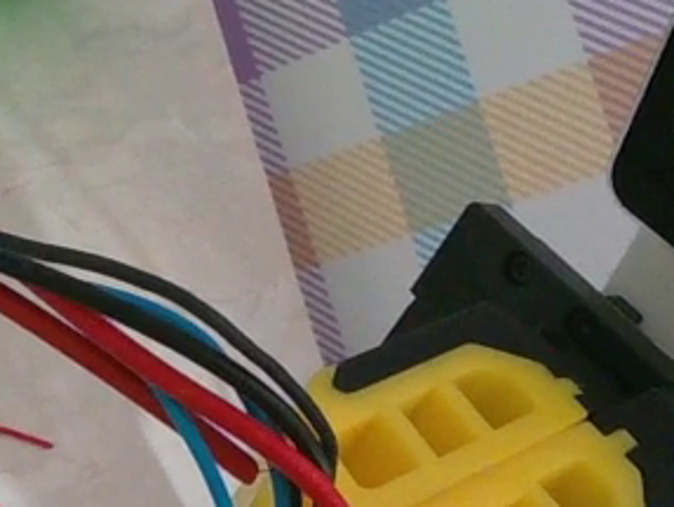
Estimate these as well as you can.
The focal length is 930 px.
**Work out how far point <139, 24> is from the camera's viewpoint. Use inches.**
24.7 inches

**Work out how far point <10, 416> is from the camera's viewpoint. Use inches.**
16.4 inches

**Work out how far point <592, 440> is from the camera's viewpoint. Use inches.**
5.4 inches

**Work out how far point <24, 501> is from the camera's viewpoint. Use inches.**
16.2 inches

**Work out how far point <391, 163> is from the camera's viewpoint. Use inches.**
31.1 inches

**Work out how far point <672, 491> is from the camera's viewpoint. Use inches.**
5.3 inches

